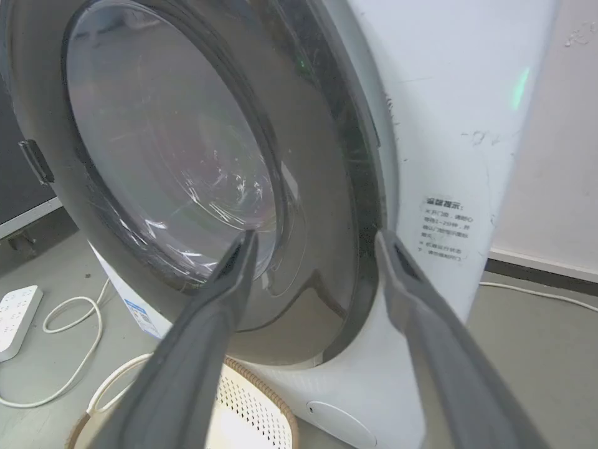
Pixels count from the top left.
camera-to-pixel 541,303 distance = 0.687 m.
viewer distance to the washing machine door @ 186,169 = 0.356 m.
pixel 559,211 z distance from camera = 0.626 m.
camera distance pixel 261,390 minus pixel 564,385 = -0.082 m.
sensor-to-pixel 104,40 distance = 0.283 m.
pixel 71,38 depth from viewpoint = 0.294 m.
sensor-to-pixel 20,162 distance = 0.924 m.
